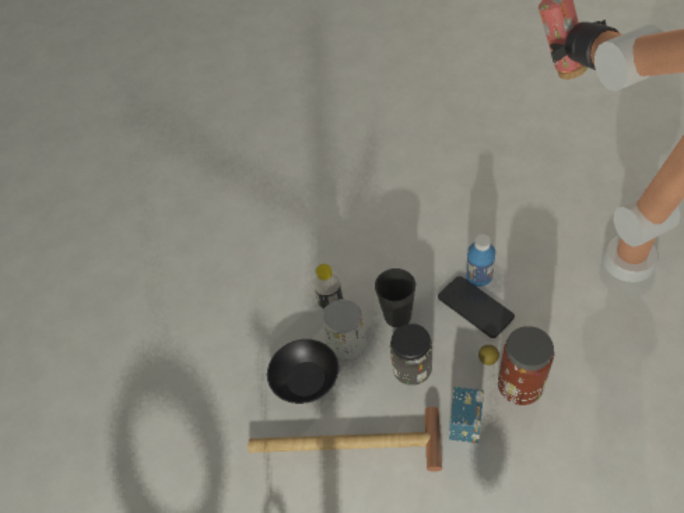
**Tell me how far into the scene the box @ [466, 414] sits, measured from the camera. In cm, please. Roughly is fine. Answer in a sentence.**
Its depth is about 111 centimeters.

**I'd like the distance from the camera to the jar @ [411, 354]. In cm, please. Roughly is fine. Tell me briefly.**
Looks like 115 centimeters.

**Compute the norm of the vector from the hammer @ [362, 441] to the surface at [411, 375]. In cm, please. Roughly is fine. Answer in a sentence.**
It comes to 15 centimeters.

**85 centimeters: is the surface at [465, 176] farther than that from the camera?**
yes

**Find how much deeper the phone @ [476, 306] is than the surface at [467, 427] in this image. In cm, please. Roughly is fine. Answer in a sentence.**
The phone @ [476, 306] is 21 centimeters farther back.

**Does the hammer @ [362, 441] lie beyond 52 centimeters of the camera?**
yes

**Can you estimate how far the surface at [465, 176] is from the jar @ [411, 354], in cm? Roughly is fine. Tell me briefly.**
~55 centimeters

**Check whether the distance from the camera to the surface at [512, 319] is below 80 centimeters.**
no

